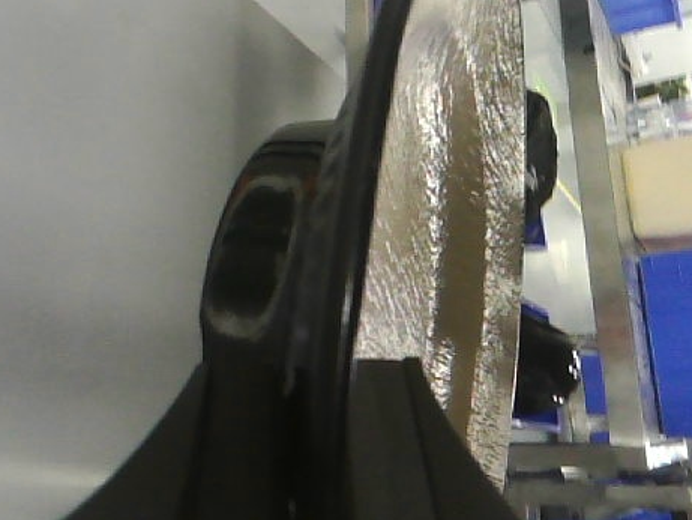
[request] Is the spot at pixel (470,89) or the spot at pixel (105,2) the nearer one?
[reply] The spot at pixel (470,89).
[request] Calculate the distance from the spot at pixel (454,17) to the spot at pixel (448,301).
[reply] 9.3 cm.
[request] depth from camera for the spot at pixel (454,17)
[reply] 19.0 cm.
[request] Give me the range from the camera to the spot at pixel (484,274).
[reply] 26.0 cm.
